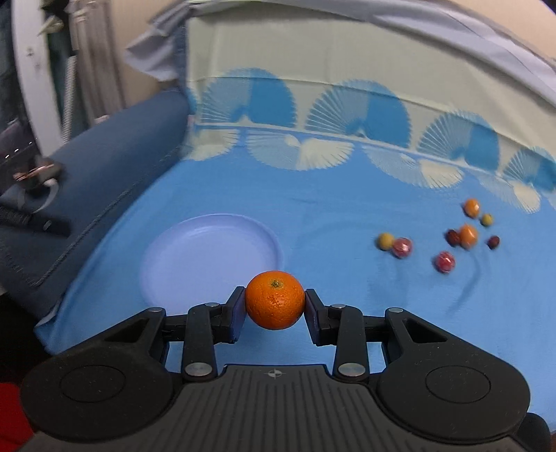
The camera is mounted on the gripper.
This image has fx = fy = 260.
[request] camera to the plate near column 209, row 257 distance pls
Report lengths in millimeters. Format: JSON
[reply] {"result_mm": 372}
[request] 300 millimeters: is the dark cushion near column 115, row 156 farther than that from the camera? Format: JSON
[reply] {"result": true}
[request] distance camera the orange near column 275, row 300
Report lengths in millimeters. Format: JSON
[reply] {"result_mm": 120}
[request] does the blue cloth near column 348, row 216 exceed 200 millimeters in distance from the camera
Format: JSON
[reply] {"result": true}
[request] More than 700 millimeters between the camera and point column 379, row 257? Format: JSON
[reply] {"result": false}
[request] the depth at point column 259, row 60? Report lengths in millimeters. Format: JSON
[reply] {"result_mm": 560}
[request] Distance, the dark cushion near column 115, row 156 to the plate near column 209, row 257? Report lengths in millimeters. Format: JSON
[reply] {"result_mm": 288}
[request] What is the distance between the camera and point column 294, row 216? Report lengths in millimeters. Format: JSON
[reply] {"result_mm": 446}
